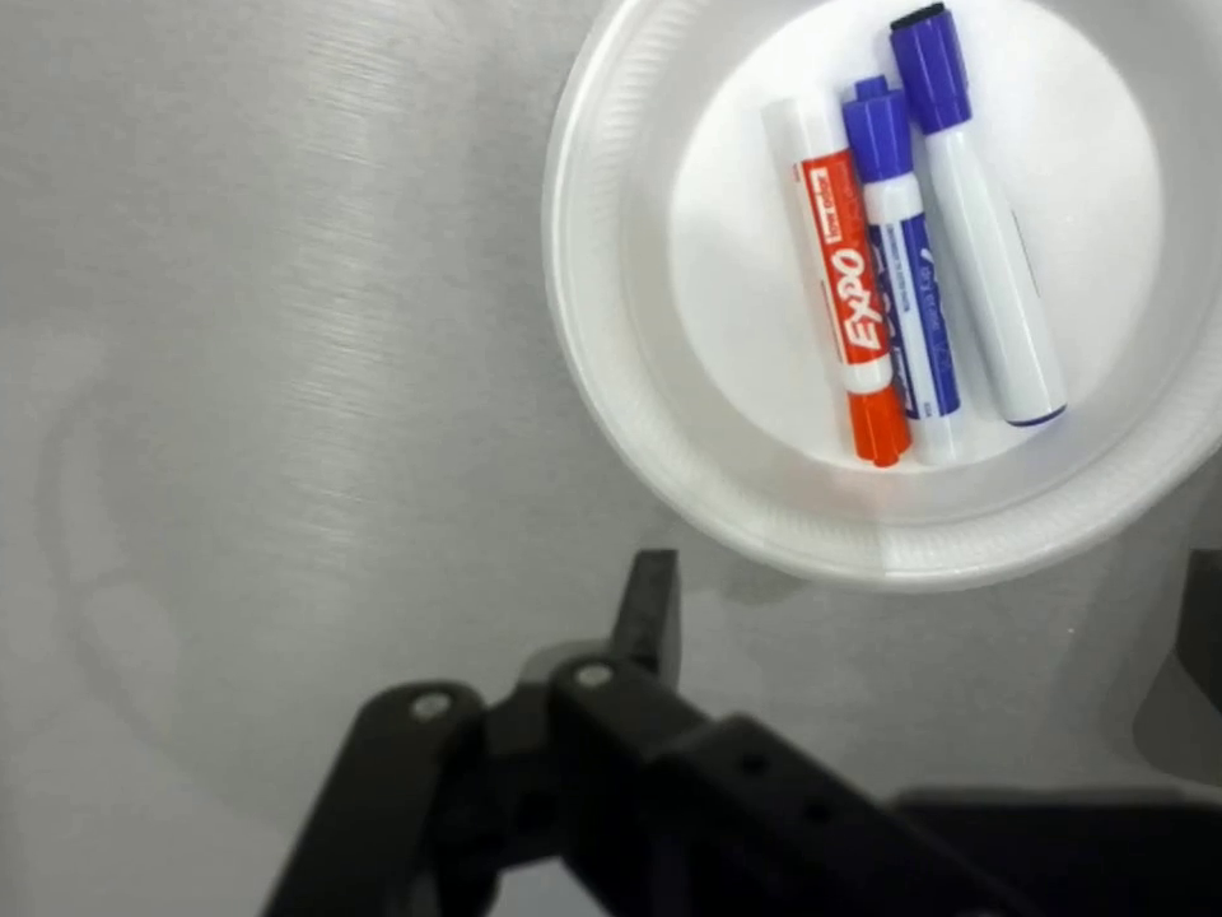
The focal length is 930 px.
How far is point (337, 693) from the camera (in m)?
0.379
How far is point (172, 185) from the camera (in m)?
0.300
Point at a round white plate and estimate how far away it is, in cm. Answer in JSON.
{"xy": [582, 254], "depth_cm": 28.6}
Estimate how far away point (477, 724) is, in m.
0.108
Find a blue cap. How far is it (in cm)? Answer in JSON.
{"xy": [933, 74], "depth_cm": 26.3}
